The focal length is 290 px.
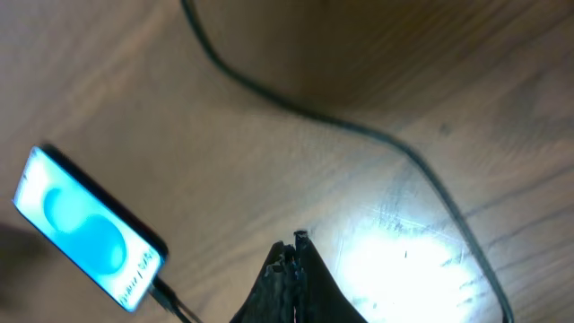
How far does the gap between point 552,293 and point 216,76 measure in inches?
9.98

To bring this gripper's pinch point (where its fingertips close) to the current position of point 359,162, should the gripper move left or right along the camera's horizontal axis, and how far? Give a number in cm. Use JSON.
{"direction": "right", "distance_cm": 4.9}

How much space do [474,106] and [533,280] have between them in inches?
4.34

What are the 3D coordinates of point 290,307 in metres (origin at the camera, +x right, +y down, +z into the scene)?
(0.001, 0.032, 0.062)

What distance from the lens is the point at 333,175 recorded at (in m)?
0.20

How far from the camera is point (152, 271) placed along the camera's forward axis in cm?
23.8

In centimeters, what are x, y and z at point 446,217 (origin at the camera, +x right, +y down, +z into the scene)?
(10.1, 3.6, 18.1)

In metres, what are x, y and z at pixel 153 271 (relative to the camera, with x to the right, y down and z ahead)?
(-0.107, 0.091, 0.237)

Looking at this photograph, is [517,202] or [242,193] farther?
[242,193]

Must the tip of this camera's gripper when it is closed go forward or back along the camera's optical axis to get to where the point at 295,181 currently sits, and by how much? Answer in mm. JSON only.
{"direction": "forward", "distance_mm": 111}

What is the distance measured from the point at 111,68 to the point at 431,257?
27.7 cm

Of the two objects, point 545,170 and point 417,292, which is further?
point 417,292

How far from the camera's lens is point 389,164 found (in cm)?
18.6

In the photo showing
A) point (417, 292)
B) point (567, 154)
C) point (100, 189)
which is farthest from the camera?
point (100, 189)

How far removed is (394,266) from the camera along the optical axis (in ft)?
0.63

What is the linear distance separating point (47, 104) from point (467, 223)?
0.35 meters

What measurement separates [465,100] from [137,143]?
23.8 centimetres

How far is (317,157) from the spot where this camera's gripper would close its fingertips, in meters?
0.11

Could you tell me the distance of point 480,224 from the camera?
6.97 inches

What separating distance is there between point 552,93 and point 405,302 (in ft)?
0.50

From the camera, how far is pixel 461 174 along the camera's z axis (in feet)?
0.58

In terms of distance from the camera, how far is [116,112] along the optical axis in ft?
0.78

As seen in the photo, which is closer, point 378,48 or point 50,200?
point 378,48

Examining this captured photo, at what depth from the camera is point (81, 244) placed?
25.6cm

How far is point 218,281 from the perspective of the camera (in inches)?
9.15

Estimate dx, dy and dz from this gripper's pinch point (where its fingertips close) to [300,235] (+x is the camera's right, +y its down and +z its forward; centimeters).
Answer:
(1.1, 1.9, 11.4)

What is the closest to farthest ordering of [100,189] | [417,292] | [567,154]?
[567,154]
[417,292]
[100,189]
